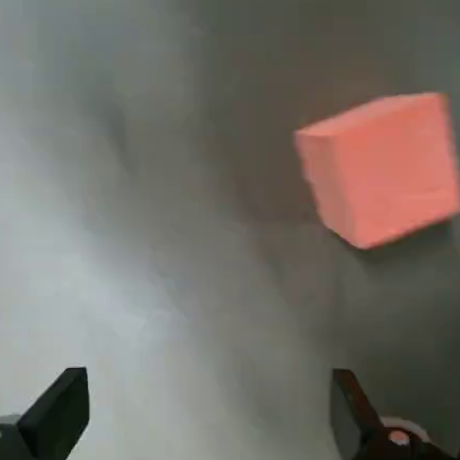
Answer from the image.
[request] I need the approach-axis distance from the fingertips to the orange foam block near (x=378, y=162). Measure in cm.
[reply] Projected onto the approach axis, the distance from the fingertips to the orange foam block near (x=378, y=162) comes to 6.1 centimetres.
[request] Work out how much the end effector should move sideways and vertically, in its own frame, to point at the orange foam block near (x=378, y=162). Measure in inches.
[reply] Aligning the claw with the orange foam block near (x=378, y=162) in the tool frame takes 3.1 inches right and 3.3 inches up.
